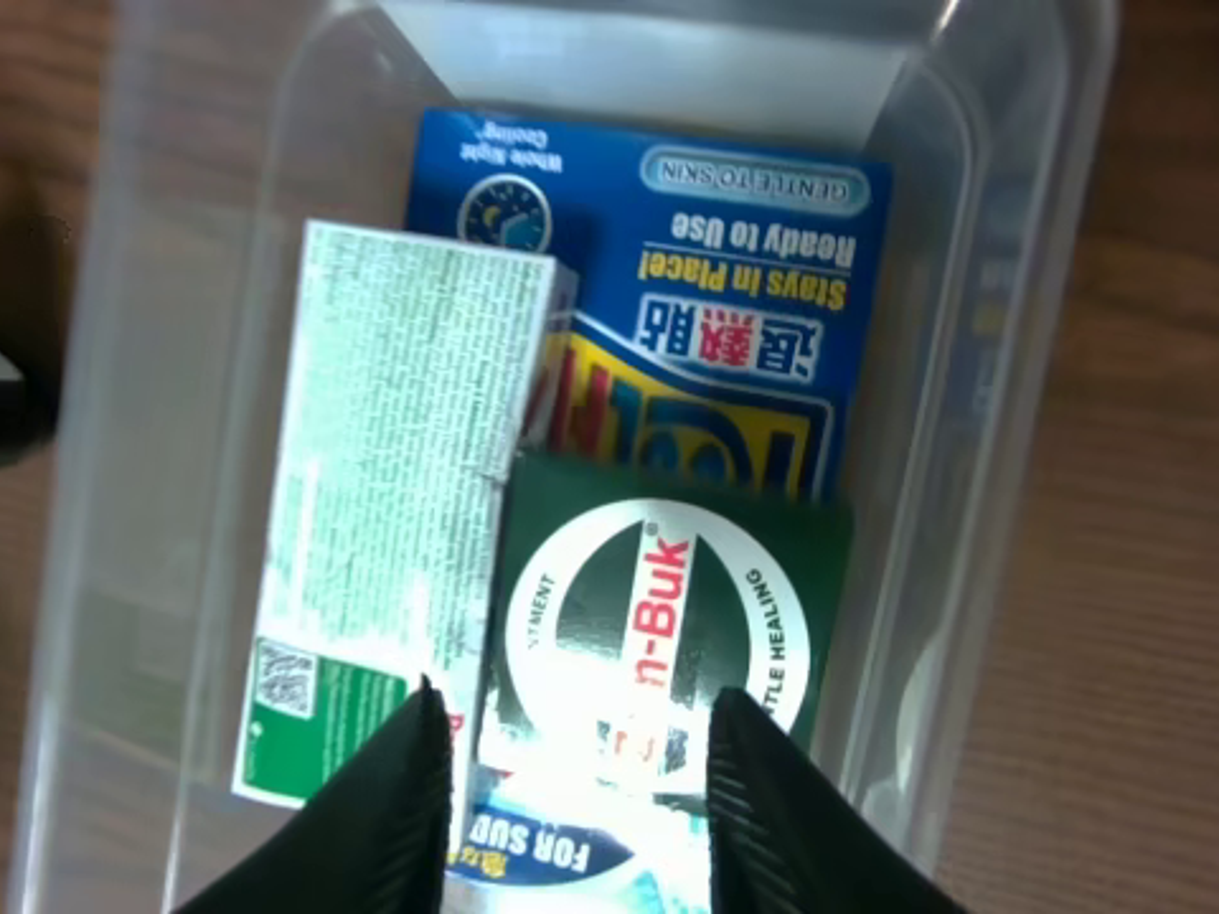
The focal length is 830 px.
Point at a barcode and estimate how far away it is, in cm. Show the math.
Position in the image: (285, 671)
Opposite edges: (283, 711), (287, 647)
Size in the image = √((287 − 283)² + (711 − 647)²) = 64 px
Real size ≈ 1.3 cm
Depth = focal length × real size ÷ size in the image = 830 × 1.3 ÷ 64 = 16.9 cm
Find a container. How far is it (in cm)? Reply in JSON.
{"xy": [273, 92], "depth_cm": 21.9}
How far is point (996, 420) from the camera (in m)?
0.19
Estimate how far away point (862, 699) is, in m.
0.20
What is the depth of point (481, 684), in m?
0.15
